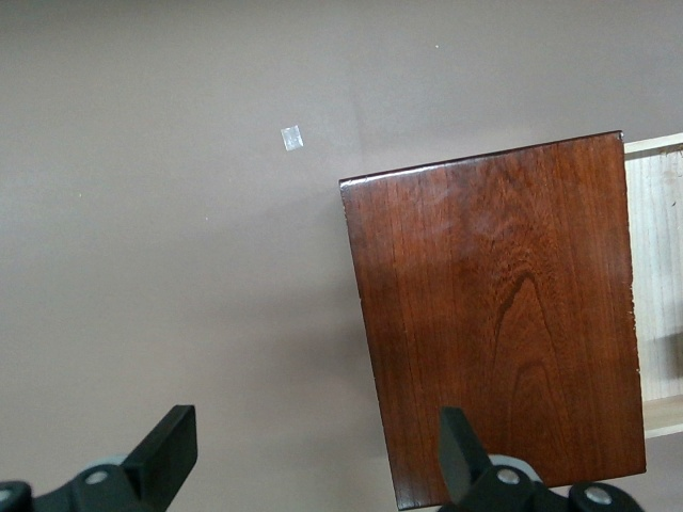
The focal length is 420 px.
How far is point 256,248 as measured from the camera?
1.952ft

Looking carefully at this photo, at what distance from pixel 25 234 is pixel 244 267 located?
1.058 feet

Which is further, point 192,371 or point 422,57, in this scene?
point 192,371

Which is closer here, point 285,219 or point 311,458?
point 285,219

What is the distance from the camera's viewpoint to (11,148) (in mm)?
575

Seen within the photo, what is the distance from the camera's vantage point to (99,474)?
0.359 feet

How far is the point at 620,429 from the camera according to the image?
1.345 ft

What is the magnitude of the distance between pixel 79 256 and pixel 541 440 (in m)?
0.642

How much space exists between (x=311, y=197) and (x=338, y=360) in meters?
0.243

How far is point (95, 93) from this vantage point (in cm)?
56.3

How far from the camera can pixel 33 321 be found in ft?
2.015

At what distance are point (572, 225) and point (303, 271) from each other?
0.352m

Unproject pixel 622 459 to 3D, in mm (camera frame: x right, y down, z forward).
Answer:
(282, 201, 416)

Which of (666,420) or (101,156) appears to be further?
(101,156)

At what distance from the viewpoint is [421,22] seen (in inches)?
21.48

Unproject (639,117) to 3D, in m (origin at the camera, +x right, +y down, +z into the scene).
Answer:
(0.404, -0.196, 0.562)

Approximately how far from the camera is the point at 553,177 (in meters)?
0.371

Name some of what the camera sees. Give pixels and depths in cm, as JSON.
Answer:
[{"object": "wooden box", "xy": [496, 321], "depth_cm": 39.3}]
